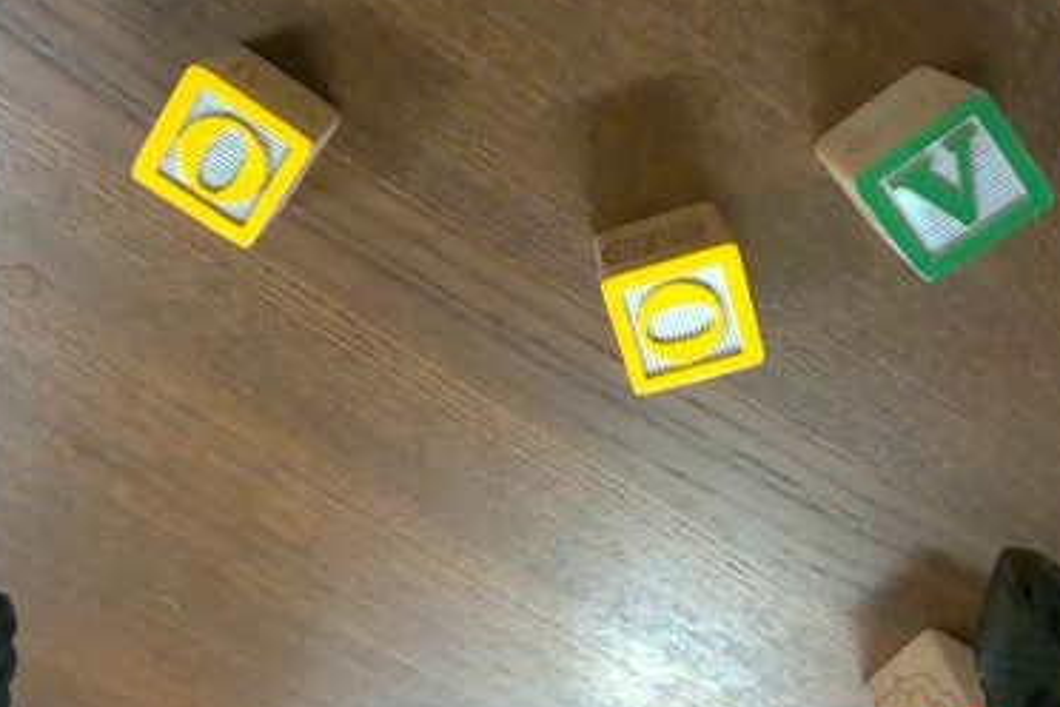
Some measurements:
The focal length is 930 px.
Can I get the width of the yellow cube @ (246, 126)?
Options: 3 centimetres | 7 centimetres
3 centimetres
